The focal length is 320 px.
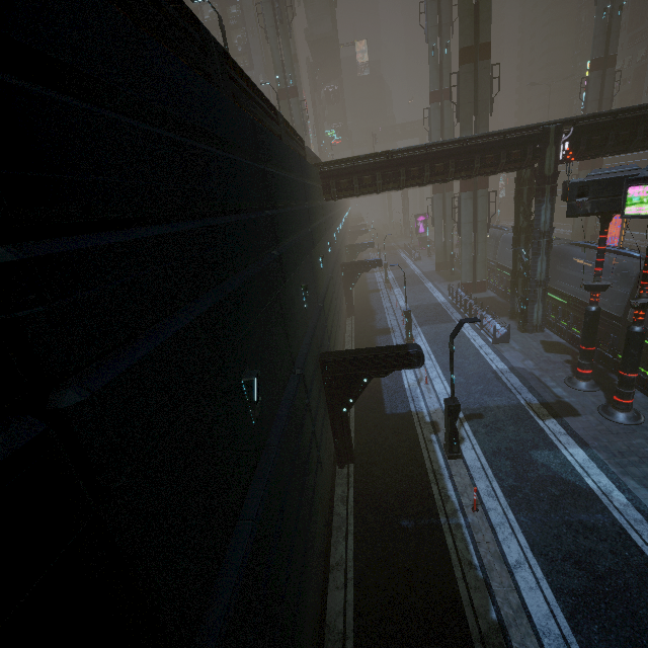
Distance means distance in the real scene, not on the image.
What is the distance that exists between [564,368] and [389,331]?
11.3 metres

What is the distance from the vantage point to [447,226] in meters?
38.4

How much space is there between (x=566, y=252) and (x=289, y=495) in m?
26.4

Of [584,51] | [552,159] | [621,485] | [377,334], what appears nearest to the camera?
[621,485]

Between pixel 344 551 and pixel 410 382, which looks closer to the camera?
pixel 344 551

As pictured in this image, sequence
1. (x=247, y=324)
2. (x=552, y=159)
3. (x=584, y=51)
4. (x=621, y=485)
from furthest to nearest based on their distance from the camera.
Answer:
(x=584, y=51)
(x=552, y=159)
(x=621, y=485)
(x=247, y=324)

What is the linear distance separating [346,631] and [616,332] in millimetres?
19354

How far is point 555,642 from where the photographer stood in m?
7.33

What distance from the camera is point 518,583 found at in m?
8.51

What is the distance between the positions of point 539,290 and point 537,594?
17331 mm

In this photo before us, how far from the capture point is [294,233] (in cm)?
959

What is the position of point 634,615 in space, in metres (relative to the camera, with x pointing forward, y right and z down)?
(7.56, 7.24, 6.79)

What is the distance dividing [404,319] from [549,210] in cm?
1219

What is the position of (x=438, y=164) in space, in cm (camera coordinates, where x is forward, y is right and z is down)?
(1803, 640, -887)

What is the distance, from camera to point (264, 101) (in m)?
9.88

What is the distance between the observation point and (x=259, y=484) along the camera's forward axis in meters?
5.24

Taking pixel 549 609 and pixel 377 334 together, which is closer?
pixel 549 609

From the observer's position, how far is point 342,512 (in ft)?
36.7

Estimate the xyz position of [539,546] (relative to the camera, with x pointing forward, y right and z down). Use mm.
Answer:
(9250, 6143, 6345)

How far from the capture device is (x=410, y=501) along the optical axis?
1120 cm

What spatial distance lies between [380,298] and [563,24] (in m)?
98.8

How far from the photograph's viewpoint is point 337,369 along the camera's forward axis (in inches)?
452

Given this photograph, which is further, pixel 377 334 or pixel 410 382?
pixel 377 334
